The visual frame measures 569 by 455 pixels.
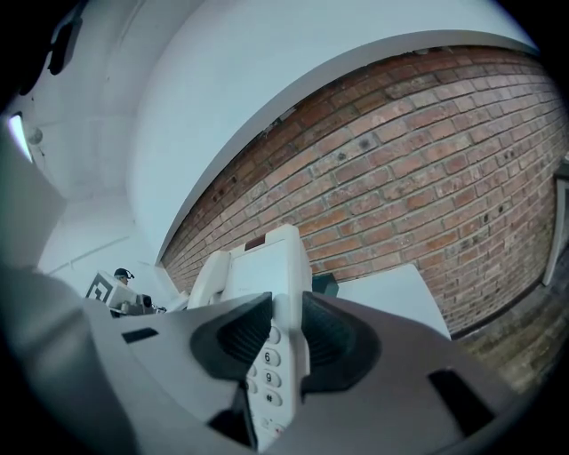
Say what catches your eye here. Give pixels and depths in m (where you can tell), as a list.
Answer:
- desk telephone [258,266]
- box [324,285]: 0.460 m
- table [391,293]: 0.333 m

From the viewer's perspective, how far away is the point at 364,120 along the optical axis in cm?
32.8

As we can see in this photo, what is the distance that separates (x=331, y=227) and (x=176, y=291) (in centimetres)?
292.6

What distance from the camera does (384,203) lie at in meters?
0.383

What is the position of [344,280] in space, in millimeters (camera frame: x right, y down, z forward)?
(247, 228, 521)

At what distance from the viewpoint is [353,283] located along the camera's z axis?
0.481 m

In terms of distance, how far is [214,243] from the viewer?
2.745ft

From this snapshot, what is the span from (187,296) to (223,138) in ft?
6.697

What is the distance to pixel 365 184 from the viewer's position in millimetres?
393

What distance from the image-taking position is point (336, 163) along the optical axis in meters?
0.412

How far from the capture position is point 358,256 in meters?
0.470

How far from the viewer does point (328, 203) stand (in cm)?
46.5

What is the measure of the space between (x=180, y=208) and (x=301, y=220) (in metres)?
0.692

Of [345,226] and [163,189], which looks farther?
[163,189]

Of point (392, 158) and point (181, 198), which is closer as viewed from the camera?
point (392, 158)

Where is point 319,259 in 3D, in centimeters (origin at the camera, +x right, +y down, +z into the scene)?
(14.0, 14.0, 54.4)

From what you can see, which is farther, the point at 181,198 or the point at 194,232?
the point at 194,232

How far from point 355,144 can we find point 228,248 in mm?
820
